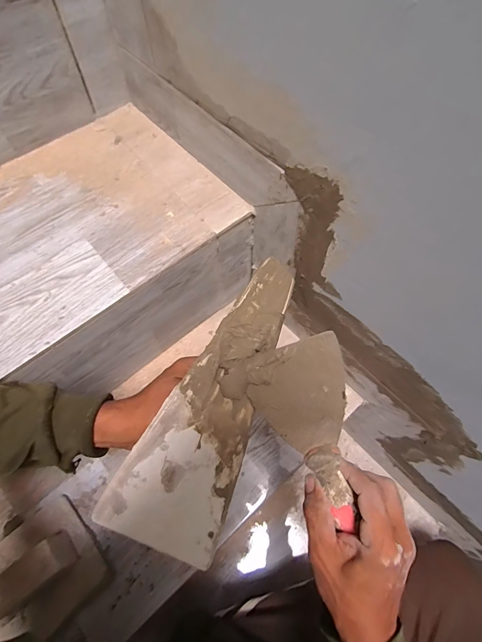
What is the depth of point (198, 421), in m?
0.306
